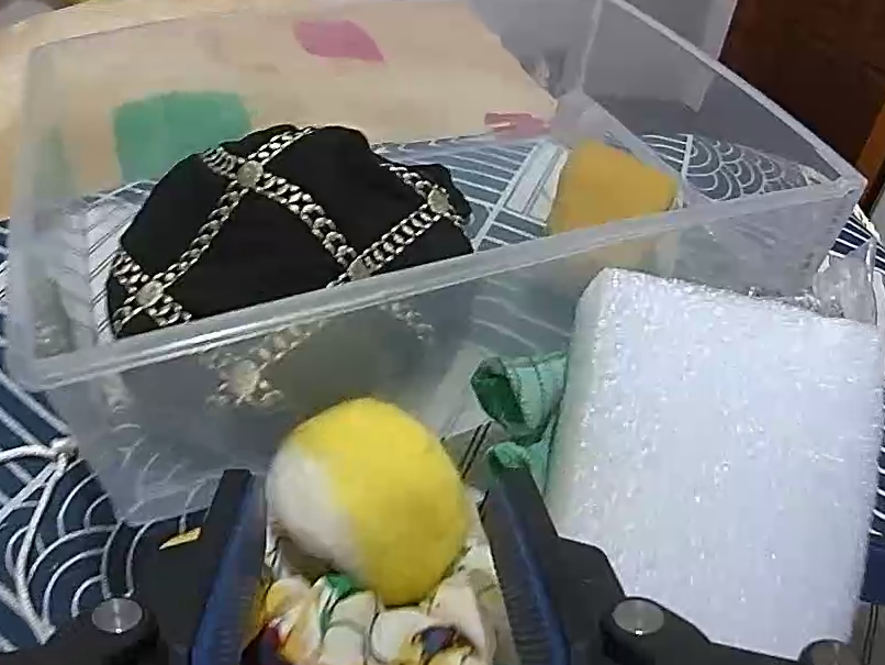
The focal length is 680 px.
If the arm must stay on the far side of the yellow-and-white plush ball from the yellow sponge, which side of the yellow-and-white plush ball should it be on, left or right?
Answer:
left
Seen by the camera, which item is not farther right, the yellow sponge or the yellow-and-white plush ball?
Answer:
the yellow-and-white plush ball
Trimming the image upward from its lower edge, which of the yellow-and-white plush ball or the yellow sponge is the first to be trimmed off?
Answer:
the yellow-and-white plush ball
